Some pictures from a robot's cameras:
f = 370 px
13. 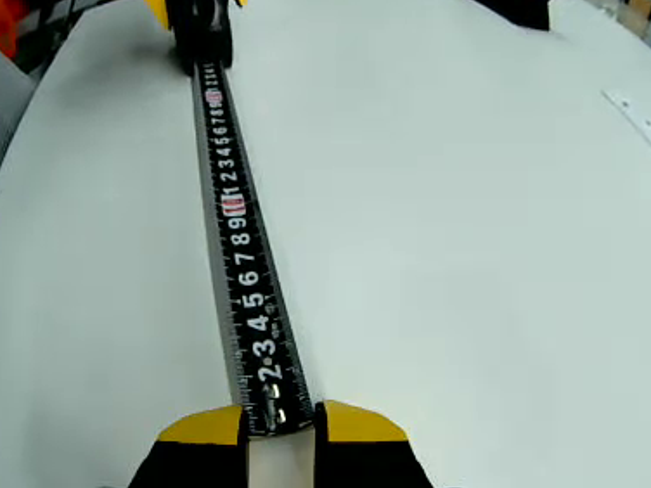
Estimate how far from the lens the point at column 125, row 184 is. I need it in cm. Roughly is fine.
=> 19
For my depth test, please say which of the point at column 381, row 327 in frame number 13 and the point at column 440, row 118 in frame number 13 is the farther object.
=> point at column 440, row 118 in frame number 13
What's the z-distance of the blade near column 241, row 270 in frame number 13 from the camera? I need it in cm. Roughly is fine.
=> 15
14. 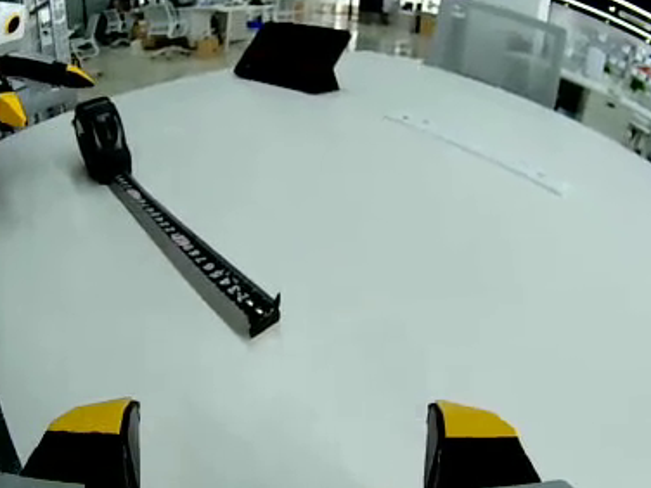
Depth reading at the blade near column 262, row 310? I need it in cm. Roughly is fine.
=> 22
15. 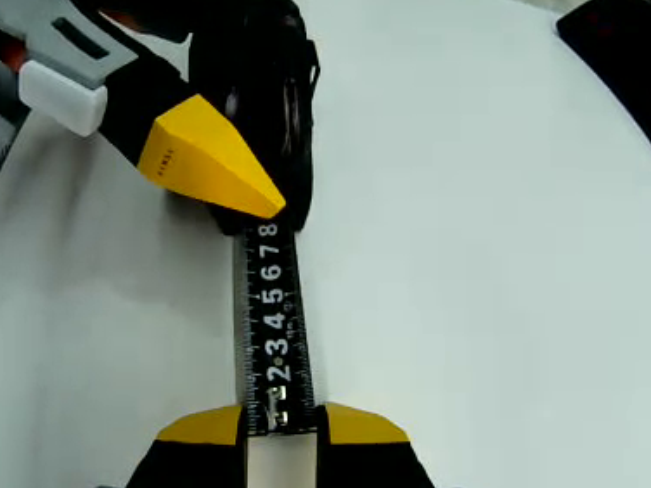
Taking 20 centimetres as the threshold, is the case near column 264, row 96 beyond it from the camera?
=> no
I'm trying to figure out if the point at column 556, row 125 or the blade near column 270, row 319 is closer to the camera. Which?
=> blade near column 270, row 319
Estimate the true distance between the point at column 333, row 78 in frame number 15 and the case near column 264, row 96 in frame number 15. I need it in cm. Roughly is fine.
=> 12
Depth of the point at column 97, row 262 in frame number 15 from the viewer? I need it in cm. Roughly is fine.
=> 15
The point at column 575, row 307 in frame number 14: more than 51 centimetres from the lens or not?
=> no
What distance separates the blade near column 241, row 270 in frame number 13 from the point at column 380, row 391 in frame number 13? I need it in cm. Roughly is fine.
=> 8
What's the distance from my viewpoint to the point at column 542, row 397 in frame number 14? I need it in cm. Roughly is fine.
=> 20
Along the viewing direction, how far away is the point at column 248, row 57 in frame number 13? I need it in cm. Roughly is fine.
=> 27
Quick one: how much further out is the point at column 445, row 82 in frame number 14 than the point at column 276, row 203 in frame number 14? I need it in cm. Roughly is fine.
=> 46
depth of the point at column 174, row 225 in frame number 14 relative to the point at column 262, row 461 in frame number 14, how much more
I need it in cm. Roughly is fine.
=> 12
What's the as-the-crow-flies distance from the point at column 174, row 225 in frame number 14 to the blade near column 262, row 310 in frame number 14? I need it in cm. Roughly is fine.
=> 12
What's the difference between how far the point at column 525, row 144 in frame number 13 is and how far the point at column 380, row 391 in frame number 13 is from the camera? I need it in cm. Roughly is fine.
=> 9
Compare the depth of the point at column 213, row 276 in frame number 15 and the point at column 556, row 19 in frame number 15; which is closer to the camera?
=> point at column 213, row 276 in frame number 15
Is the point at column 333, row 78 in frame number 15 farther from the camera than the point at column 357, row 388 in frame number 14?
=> yes
